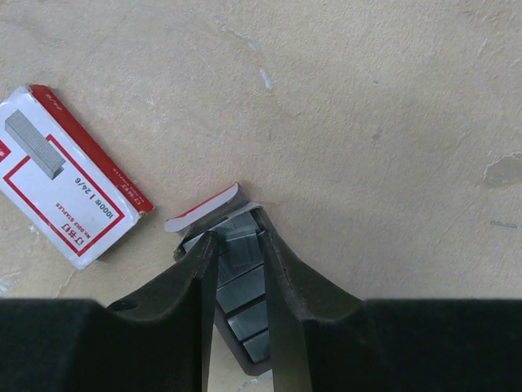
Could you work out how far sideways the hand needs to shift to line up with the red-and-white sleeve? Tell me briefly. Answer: Roughly 7.3 cm to the left for the red-and-white sleeve.
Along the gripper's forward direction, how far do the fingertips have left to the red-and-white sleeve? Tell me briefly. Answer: About 1.0 cm along the axis.
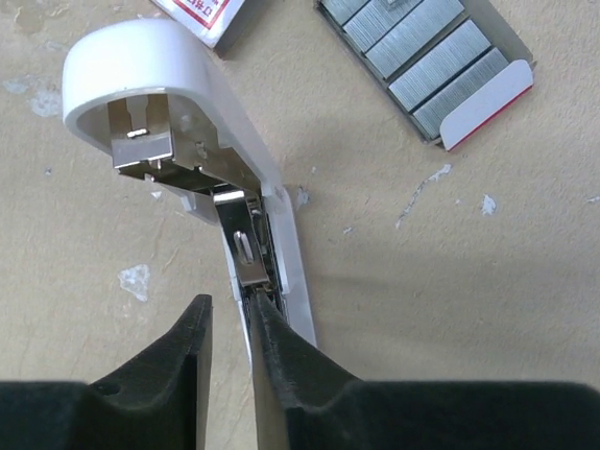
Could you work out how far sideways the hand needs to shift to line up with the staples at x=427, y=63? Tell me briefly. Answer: Roughly 7.1 cm to the right for the staples at x=427, y=63.
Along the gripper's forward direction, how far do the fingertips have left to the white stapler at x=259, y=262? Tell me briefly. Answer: About 1.6 cm along the axis.
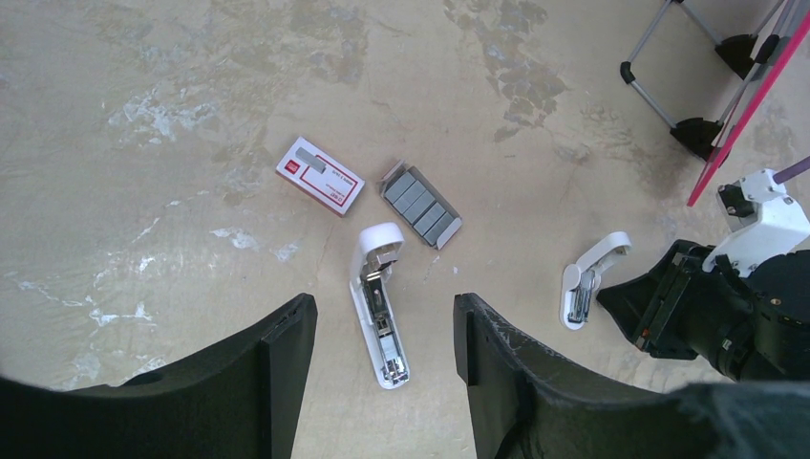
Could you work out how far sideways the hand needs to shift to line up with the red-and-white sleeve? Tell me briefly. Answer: Roughly 7.0 cm to the left for the red-and-white sleeve.
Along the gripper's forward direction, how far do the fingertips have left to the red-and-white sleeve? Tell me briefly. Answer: About 19.2 cm along the axis.
